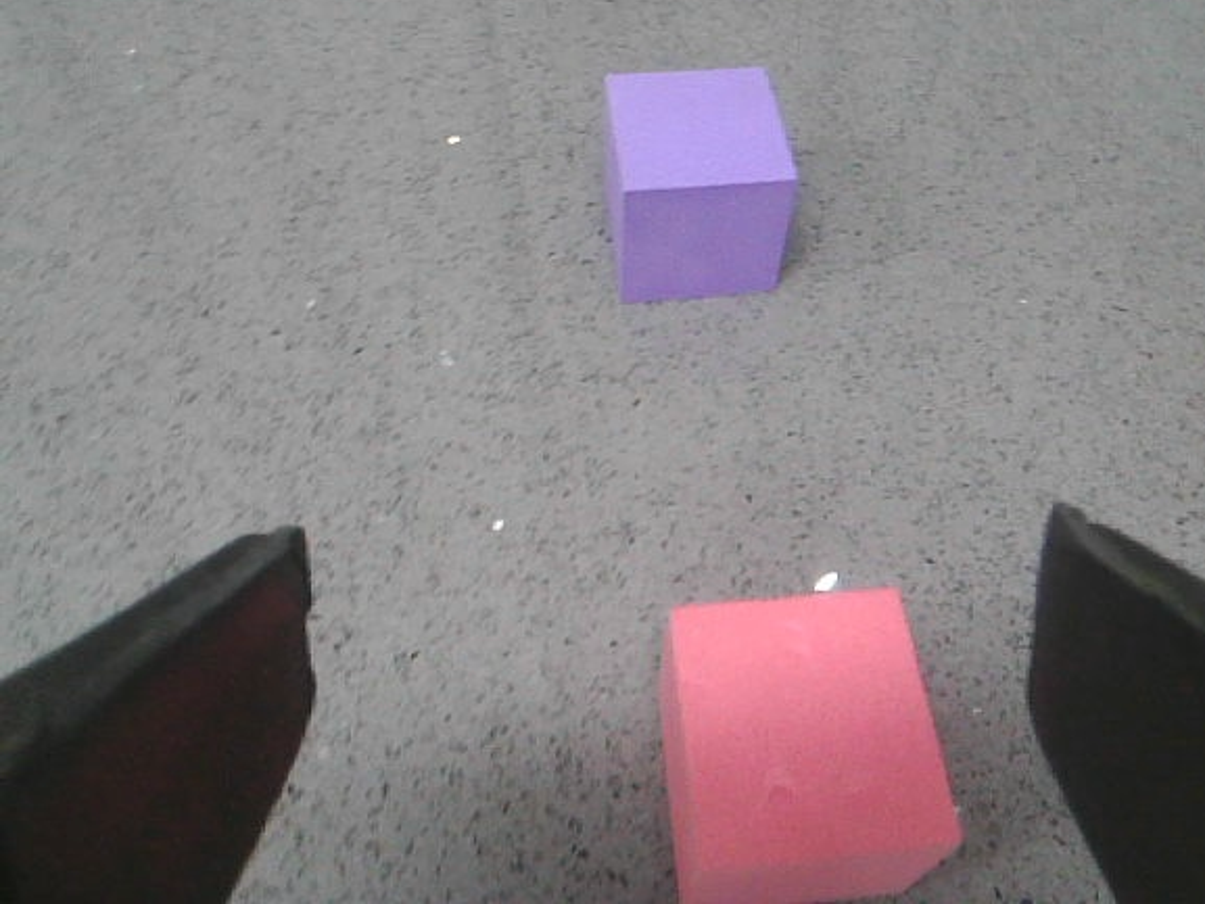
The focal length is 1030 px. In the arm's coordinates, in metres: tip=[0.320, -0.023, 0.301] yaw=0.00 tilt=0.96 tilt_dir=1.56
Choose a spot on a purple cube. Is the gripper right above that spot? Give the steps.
Purple cube: at (702, 174)
Where the gripper would land: (631, 896)
Gap right in the picture ~ 0.016 m
Gap up in the picture ~ 0.209 m
Picture right, in the arm's axes = (cos(yaw), sin(yaw)) = (cos(0.00), sin(0.00)) = (1.000, 0.000)
Picture up, in the arm's axes = (-sin(yaw), cos(yaw)) = (0.000, 1.000)
Move = gap right * picture right + gap up * picture up = 0.016 * (1.000, 0.000) + 0.209 * (0.000, 1.000) = (0.016, 0.209) m
Target = tip + move = (0.320, -0.023) + (0.016, 0.209) = (0.336, 0.186) m
Distance to move = sqrt(0.016**2 + 0.209**2) = 0.210 m
Lined up (within 0.02 m)? 0.210 >= 0.02, so no
